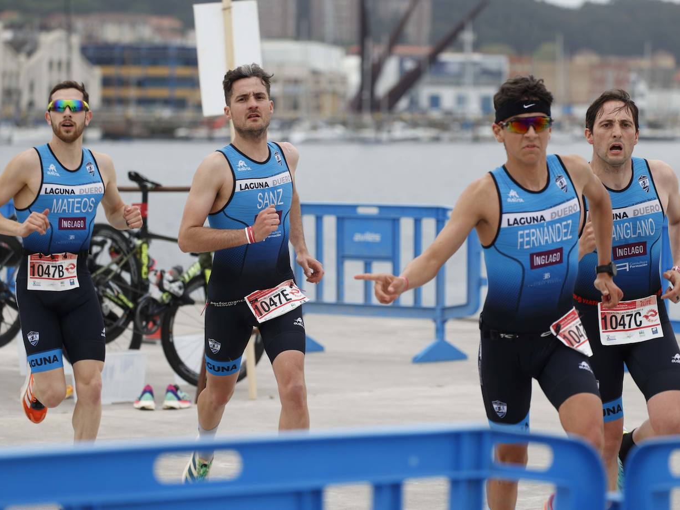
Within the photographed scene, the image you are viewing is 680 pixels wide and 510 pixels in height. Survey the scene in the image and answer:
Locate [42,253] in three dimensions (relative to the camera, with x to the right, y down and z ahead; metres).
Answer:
(-1.55, -0.01, 6.43)

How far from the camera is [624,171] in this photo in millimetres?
5633

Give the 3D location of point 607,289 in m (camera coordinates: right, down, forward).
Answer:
(1.17, 0.15, 5.37)

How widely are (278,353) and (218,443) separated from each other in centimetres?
292

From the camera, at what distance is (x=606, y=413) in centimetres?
554

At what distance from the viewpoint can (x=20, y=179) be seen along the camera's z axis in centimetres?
641

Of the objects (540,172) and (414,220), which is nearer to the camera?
(540,172)

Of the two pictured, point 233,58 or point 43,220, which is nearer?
point 43,220

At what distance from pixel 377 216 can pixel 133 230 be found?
245cm

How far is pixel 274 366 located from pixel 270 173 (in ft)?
3.13

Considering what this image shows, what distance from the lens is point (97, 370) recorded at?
20.3ft

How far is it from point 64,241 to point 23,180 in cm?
38

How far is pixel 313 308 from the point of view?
37.5ft

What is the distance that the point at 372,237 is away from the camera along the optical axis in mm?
11497

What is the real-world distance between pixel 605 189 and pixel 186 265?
22838 mm

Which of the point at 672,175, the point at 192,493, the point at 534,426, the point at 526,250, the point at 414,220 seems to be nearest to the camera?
the point at 192,493

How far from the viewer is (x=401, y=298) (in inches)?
703

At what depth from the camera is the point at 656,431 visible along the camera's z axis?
5.27 m

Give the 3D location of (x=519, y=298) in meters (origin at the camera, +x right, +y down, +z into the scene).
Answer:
(0.71, 0.17, 4.87)

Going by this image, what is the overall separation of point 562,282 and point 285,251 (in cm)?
171

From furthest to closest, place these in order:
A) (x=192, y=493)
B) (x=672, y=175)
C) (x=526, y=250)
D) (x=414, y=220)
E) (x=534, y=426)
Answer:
(x=414, y=220), (x=534, y=426), (x=672, y=175), (x=526, y=250), (x=192, y=493)

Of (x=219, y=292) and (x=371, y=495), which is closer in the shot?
(x=371, y=495)

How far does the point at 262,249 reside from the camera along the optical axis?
19.8 feet
